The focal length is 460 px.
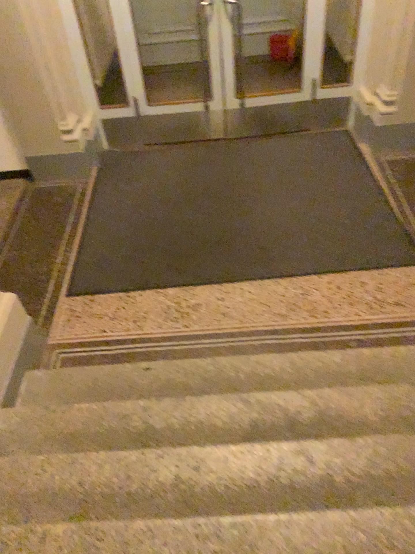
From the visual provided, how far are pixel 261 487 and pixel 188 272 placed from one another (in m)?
1.80

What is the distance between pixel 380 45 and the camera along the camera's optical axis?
3.95 m

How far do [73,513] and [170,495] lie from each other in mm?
367

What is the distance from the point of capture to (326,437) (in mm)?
1993

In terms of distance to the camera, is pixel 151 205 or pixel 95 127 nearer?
pixel 151 205

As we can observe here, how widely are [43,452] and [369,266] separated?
7.65 feet

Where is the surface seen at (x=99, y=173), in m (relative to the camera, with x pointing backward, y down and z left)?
(-4.48, -0.95, 1.04)

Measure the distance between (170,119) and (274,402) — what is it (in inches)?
129

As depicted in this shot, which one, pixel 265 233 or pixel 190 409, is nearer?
pixel 190 409

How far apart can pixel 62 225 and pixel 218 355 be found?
1.96 m

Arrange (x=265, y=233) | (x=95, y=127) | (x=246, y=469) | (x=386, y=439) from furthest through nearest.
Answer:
(x=95, y=127)
(x=265, y=233)
(x=386, y=439)
(x=246, y=469)

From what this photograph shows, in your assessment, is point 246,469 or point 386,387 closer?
point 246,469

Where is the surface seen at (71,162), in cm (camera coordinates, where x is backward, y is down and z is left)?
(-428, -101, 126)

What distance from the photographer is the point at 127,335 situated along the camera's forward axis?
2961 millimetres

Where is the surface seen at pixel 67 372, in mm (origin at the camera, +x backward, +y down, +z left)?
(-2668, 586, 810)

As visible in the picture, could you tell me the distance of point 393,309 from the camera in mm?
2896

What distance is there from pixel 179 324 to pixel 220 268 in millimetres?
565

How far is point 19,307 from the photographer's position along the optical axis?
8.42ft

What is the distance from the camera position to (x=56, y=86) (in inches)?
150

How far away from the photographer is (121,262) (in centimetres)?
347

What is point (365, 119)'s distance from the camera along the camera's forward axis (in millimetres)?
4277

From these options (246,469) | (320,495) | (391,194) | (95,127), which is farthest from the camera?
(95,127)

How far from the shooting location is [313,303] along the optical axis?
9.86 ft
